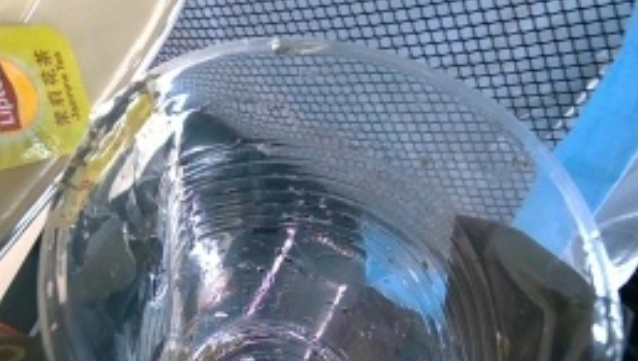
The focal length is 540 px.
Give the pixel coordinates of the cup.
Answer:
(332,293)

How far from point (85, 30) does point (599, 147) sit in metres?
0.12

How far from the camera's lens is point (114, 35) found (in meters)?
0.13

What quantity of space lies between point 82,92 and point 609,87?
0.12 meters

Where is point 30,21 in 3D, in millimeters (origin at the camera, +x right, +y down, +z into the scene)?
(-65, -36, 118)

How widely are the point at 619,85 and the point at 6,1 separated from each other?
13.9cm

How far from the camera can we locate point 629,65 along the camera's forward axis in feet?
0.43

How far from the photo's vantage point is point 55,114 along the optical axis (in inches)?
4.39

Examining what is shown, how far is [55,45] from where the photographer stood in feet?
0.39

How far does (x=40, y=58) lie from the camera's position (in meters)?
0.11

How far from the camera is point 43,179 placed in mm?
101

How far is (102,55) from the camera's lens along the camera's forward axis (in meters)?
0.12

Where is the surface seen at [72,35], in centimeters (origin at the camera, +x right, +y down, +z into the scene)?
(-5.8, -3.4, 12.2)

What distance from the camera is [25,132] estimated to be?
0.355 ft
